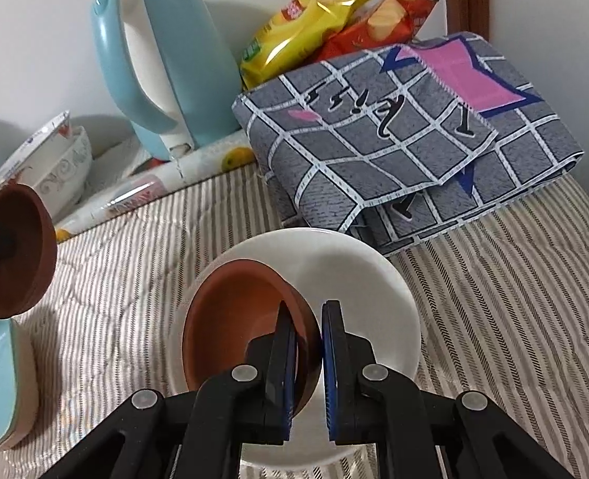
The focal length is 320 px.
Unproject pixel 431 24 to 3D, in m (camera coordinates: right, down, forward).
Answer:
(0.222, -0.353, 0.408)

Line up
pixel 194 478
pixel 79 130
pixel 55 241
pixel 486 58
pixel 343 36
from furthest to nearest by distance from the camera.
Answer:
pixel 79 130 → pixel 343 36 → pixel 486 58 → pixel 55 241 → pixel 194 478

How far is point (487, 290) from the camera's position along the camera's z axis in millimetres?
182

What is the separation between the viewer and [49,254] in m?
0.120

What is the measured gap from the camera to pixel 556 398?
0.127 meters

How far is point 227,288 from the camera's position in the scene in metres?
0.129

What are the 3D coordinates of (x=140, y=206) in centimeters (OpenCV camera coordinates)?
(-16.8, -3.5, 32.3)

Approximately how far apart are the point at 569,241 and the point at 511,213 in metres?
0.055

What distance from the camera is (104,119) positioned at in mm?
423

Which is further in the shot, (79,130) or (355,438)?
(79,130)

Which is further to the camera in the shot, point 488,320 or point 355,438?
point 488,320

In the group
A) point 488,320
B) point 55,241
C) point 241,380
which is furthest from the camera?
point 488,320

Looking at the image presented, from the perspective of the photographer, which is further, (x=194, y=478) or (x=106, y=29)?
(x=106, y=29)

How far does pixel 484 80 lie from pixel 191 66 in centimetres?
28.1

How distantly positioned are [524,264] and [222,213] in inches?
9.85

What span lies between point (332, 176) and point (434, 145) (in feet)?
0.327

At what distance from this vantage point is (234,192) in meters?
0.296

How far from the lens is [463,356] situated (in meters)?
0.164

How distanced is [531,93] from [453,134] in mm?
102

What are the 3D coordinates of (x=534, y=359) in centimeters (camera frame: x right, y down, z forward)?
(14.5, 7.5, 14.6)

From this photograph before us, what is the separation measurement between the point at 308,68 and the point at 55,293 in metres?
0.354

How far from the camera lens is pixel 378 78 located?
24.3 cm

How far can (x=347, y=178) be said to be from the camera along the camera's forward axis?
18.6cm
